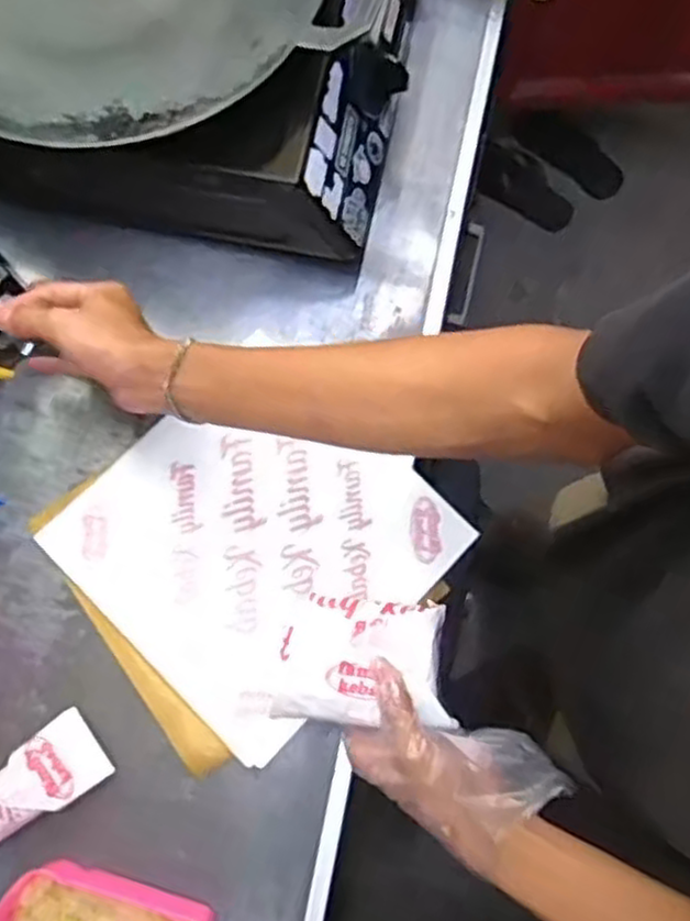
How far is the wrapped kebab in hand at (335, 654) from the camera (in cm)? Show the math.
Endpoints: (241, 704), (457, 721)
Physical size ~ 14.7 cm
Size in the image = sqrt((457 - 241)**2 + (721 - 704)**2) = 217 px
Focal length ~ 790 px
Distance from the camera = focal length * physical size / size in the image = 790 * 14.7 / 217 = 53.5 cm
